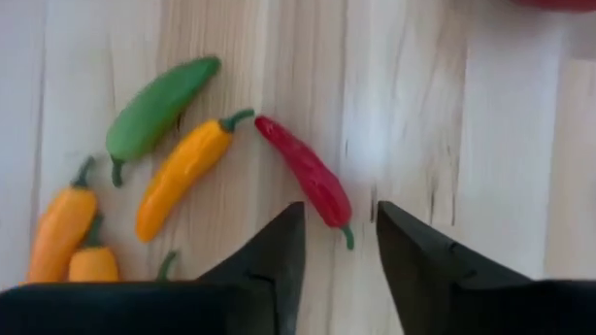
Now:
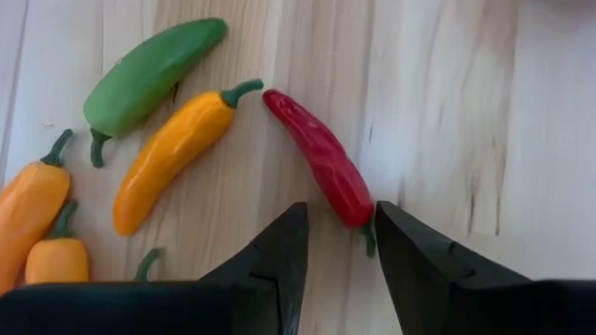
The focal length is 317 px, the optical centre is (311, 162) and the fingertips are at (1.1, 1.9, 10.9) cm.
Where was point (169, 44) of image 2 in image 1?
[174, 81]
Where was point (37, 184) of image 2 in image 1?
[71, 204]
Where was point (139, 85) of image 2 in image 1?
[150, 118]
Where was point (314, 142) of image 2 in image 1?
[299, 160]
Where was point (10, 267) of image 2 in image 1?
[54, 273]
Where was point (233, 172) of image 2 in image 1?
[233, 183]
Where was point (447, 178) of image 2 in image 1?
[410, 181]
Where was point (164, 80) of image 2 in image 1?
[171, 112]
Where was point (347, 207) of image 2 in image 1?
[329, 211]
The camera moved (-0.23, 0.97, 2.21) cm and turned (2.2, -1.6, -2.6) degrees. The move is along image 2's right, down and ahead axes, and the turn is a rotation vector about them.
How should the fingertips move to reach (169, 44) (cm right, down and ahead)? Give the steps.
Same point in image 1: (174, 81)
Lens distortion: small
With the camera's turn undone = (174, 81) rotated by (-2.2, 1.6, 2.6) degrees = (189, 89)
Shift in y = 89 − 44 = 45 px
Pixels from centre = 89 − 162 = -73 px
Depth = (focal length × move down − pixels from centre × move ahead) ÷ shift = (317 × 0.97 − (-73) × 2.21) ÷ 45 = (307.49 − (-161.33)) ÷ 45 = 468.82 ÷ 45 = 10.4 cm
Right of the camera = (x − centre x) × depth ÷ focal length = (169 − 311) × 10.4 ÷ 317 = -4.7 cm
Down from the camera = (y − centre y) × depth ÷ focal length = (44 − 162) × 10.4 ÷ 317 = -3.9 cm
Offset = (right, down, depth) − fingertips = (-4.7, -3.9, 10.4) − (1.1, 1.9, 10.9) = (-5.8, -5.8, -0.5) cm
If I closed now, would that point be between the fingertips? no
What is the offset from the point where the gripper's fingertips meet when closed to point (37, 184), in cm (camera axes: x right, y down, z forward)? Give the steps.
Same point in image 1: (71, 204)
Lens distortion: small
With the camera's turn undone = (71, 204) rotated by (-2.2, 1.6, 2.6) degrees = (82, 205)
Shift in x = 82 − 37 = 45 px
Pixels from centre = 82 − 311 = -229 px
Depth = (focal length × move right − pixels from centre × move ahead) ÷ shift = (317 × (-0.23) − (-229) × 2.21) ÷ 45 = (-72.91 − (-506.09)) ÷ 45 = 433.18 ÷ 45 = 9.6 cm
Right of the camera = (x − centre x) × depth ÷ focal length = (37 − 311) × 9.6 ÷ 317 = -8.3 cm
Down from the camera = (y − centre y) × depth ÷ focal length = (184 − 162) × 9.6 ÷ 317 = 0.7 cm
Offset = (right, down, depth) − fingertips = (-8.3, 0.7, 9.6) − (1.1, 1.9, 10.9) = (-9.4, -1.2, -1.3) cm
If I closed now, would that point be between the fingertips? no
